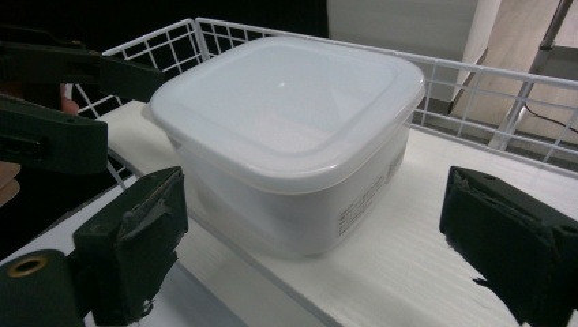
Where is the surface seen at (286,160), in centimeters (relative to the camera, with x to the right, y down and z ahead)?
(-0.1, -0.1, 11.3)

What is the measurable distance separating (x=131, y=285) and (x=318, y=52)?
0.534 feet

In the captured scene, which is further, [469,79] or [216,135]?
[469,79]

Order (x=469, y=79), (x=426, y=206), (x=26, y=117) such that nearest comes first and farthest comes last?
(x=26, y=117)
(x=426, y=206)
(x=469, y=79)

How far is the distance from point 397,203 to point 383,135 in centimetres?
6.1

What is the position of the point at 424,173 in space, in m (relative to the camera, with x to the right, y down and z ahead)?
(0.085, 0.007, 0.185)

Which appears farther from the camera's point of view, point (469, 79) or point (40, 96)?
point (469, 79)

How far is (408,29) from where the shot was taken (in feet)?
4.82

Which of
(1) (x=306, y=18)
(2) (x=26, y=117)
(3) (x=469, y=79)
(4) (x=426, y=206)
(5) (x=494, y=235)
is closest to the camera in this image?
(5) (x=494, y=235)

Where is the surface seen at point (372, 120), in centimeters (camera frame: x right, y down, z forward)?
(3.6, -1.8, 12.7)

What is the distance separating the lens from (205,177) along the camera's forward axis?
0.551 ft

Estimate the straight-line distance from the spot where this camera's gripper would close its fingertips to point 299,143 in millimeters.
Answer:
18

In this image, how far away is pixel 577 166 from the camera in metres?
1.24

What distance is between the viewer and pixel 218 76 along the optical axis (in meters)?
0.17

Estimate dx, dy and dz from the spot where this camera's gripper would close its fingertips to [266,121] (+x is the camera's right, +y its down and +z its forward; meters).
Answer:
(-0.019, -0.025, 0.024)

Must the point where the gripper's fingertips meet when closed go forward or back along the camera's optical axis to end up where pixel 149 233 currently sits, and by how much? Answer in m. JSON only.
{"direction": "back", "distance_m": 0.042}

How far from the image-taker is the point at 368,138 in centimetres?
12.0

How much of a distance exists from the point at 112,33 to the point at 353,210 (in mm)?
1086

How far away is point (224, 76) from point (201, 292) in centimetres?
28.3

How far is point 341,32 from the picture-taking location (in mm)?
1709

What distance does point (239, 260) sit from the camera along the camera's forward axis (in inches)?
14.32

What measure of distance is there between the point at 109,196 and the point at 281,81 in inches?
17.73

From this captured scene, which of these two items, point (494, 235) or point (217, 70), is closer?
point (494, 235)

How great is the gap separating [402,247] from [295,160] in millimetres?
80

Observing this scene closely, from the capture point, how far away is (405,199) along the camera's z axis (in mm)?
172

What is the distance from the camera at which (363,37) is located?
1645 millimetres

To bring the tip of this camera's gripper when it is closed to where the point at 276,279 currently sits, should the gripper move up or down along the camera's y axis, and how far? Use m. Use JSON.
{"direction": "down", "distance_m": 0.053}
